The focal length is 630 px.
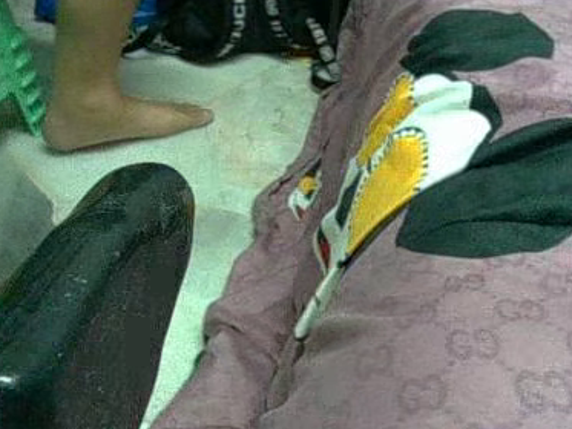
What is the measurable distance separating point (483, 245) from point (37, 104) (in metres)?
0.88

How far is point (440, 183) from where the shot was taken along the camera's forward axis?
11.41 inches

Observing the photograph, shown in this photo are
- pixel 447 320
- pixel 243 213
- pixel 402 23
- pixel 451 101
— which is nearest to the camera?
pixel 447 320

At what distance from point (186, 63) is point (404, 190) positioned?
92.6cm

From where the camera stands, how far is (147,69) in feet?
3.75

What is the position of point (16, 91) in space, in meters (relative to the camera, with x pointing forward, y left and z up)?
(0.922, 0.382, 0.177)

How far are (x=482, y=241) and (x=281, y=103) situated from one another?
0.86 meters

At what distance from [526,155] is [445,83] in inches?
3.73

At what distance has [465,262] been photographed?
0.23 meters

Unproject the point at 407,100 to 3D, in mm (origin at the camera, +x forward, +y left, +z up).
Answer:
(369, -73, 69)

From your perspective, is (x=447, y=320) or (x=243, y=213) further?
(x=243, y=213)

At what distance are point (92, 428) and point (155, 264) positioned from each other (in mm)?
23

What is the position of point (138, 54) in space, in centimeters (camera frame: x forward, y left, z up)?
(117.3, 27.1, 29.8)

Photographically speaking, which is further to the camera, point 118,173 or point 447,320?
point 447,320

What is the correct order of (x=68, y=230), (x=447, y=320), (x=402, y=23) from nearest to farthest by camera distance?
1. (x=68, y=230)
2. (x=447, y=320)
3. (x=402, y=23)

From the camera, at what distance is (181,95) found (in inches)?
42.52

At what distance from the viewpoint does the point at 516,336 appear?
19.0 cm

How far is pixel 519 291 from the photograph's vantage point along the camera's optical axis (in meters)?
0.21

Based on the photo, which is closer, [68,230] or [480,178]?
[68,230]

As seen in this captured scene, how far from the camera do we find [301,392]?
241 mm

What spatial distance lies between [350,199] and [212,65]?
845 millimetres

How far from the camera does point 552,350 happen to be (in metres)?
0.18

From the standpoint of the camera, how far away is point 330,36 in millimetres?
1151
